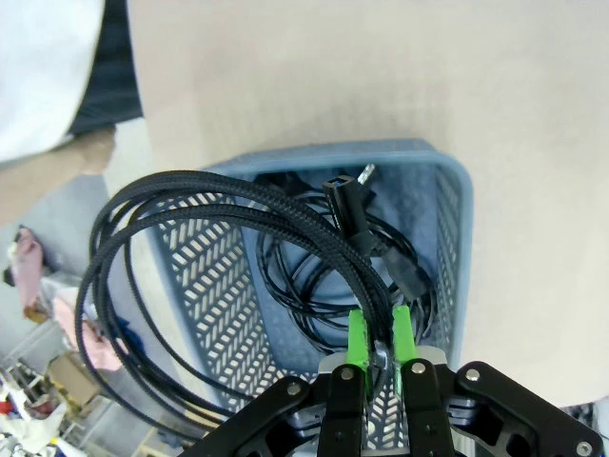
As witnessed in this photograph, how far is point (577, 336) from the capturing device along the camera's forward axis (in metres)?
0.31

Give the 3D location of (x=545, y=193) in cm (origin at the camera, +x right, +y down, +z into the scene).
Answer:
(22.3, -3.7, 26.6)

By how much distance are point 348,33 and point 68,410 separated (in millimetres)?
4068

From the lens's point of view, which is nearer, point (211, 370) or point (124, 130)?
point (211, 370)

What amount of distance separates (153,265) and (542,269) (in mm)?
1837

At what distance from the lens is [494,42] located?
22.8cm

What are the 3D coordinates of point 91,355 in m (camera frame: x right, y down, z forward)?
(-1.531, 0.870, 2.028)

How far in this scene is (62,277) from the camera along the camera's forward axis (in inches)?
80.83

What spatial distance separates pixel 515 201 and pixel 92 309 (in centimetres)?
245.0

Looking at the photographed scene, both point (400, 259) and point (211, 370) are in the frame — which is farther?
point (211, 370)

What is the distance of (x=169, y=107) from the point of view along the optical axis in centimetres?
33.4

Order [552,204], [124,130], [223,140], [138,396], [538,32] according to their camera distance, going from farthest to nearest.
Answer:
[138,396] → [124,130] → [223,140] → [552,204] → [538,32]

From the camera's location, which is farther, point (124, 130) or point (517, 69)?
point (124, 130)

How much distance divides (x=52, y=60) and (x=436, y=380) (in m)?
0.44

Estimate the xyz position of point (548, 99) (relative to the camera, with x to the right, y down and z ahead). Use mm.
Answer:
(211, -117, 232)

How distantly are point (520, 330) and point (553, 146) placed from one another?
0.21 m

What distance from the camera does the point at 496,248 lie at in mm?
302

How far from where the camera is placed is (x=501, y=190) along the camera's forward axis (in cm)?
27.9

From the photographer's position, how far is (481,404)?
0.276ft

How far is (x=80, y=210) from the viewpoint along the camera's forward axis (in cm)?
180.5

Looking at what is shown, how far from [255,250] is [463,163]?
22.1 cm

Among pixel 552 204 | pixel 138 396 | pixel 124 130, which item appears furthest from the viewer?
pixel 138 396

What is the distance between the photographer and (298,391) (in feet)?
0.31
